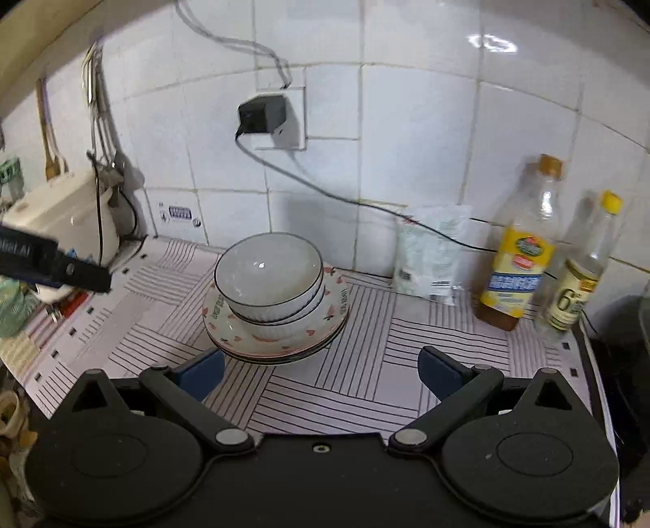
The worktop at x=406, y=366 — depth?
357mm

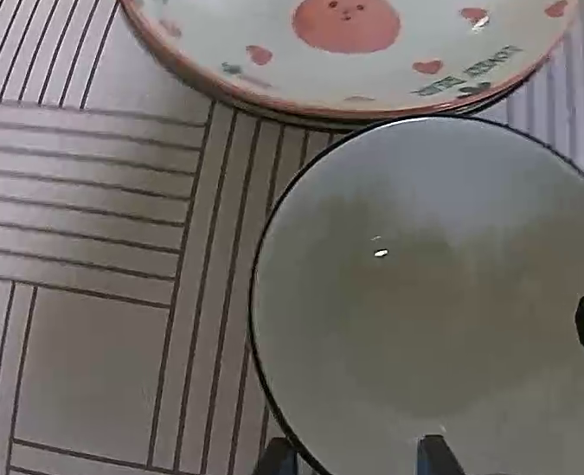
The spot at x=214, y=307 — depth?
228mm

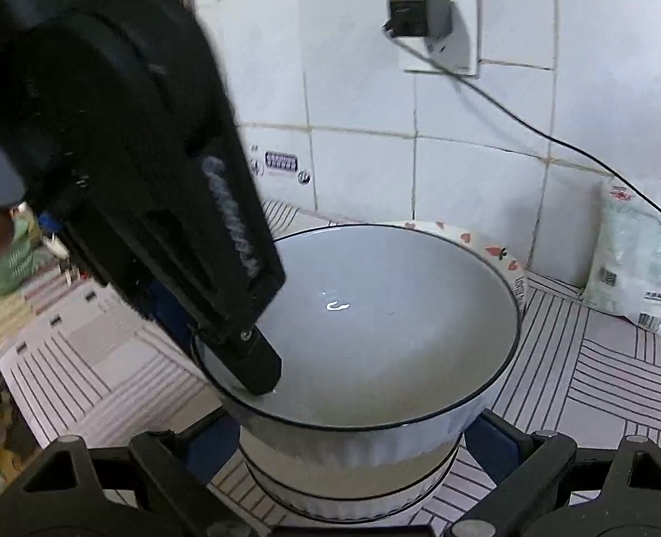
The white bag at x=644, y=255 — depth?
289mm

